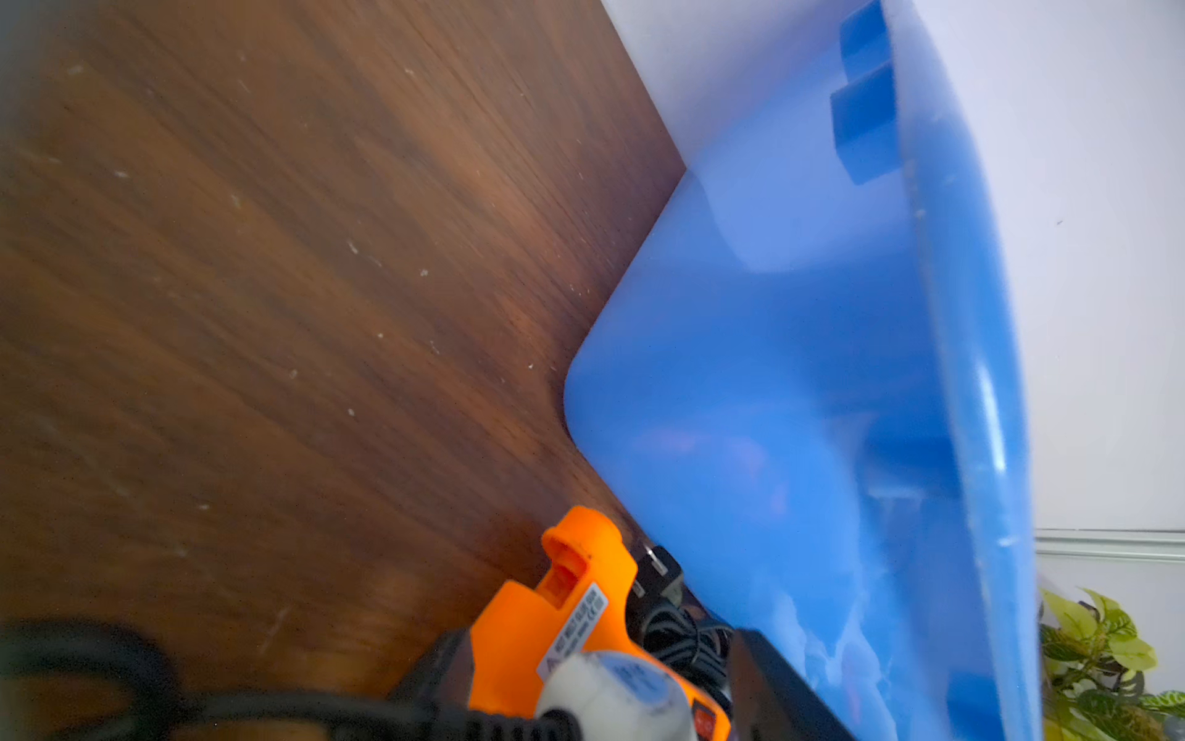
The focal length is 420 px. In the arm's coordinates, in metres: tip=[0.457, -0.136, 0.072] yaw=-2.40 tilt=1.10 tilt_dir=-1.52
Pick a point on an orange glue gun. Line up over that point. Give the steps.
Orange glue gun: pixel (565, 615)
Where the gripper would land: (503, 618)
Error right in the image ~ 0.018 m
Error up in the image ~ 0.000 m
Image right, in the arm's axes = (cos(yaw), sin(yaw)) = (cos(-2.40), sin(-2.40)) = (-0.737, -0.675)
Image up, in the arm's axes = (-sin(yaw), cos(yaw)) = (0.675, -0.737)
Move = error right * image right + error up * image up = 0.018 * (-0.737, -0.675) + 0.000 * (0.675, -0.737) = (-0.013, -0.012) m
Target = tip + move = (0.457, -0.136) + (-0.013, -0.012) = (0.444, -0.148) m
Distance to move = sqrt((-0.013)**2 + (-0.012)**2) = 0.018 m
Lined up before the move (within 0.02 m)? 0.018 < 0.02, so yes
